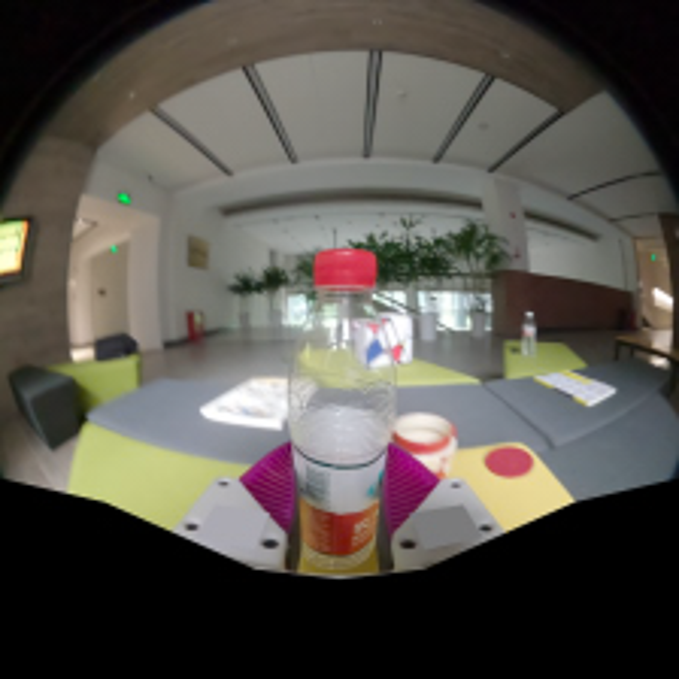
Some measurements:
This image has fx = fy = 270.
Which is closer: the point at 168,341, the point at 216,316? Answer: point at 168,341
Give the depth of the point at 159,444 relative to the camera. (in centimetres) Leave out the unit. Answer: 46
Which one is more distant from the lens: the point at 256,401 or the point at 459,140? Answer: point at 459,140
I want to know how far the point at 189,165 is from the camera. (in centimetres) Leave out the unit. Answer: 305
